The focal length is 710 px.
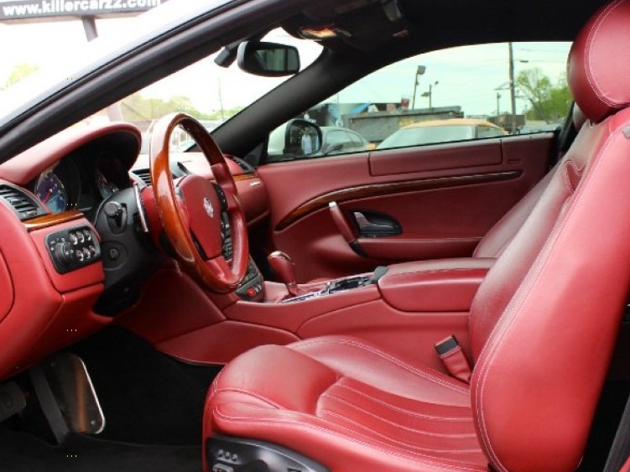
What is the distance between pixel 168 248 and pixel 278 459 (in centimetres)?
86

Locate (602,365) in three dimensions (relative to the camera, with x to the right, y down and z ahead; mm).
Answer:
(491, 220, 1211)

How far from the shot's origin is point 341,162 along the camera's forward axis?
3.31 metres

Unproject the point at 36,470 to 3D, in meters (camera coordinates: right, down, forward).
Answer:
(-0.79, 0.67, 2.05)

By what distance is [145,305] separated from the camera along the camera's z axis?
241 centimetres

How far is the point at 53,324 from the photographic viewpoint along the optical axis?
1.75 meters

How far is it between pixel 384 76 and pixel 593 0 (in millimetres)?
1005

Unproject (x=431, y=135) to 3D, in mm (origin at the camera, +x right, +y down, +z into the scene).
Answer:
(529, -457, 3228)

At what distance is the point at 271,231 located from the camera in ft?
11.1

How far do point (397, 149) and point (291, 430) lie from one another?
6.60 ft

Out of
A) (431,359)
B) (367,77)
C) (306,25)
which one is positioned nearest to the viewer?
(431,359)

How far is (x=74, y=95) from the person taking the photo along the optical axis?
1.34 m

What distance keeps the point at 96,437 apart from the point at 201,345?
427mm

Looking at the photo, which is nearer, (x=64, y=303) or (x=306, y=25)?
(x=64, y=303)

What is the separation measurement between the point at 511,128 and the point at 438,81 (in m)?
0.41

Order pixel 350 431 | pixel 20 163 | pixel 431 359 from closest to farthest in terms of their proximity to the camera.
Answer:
pixel 350 431 → pixel 20 163 → pixel 431 359

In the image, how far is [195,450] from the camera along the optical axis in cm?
224

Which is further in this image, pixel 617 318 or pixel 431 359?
pixel 431 359

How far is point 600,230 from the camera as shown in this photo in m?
1.16

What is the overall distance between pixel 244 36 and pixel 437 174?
73.4 inches

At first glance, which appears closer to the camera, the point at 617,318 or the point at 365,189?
the point at 617,318

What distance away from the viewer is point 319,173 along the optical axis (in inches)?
131

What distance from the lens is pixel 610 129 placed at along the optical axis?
1252 millimetres
